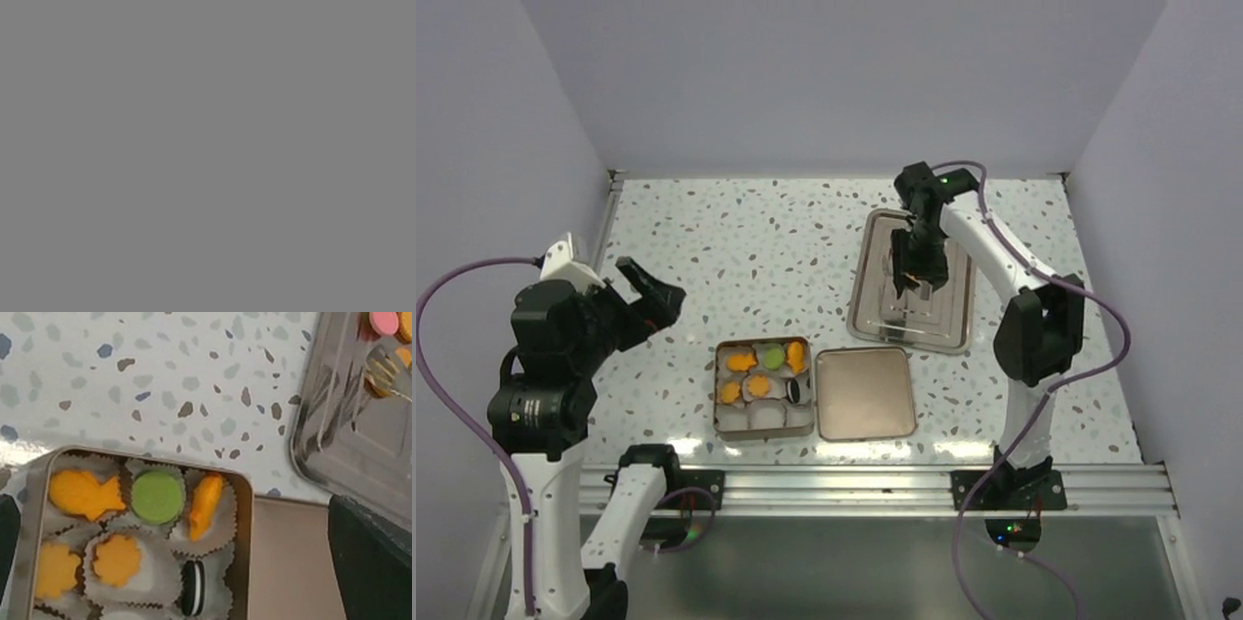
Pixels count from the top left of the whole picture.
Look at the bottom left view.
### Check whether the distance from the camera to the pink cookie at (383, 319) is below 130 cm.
Yep

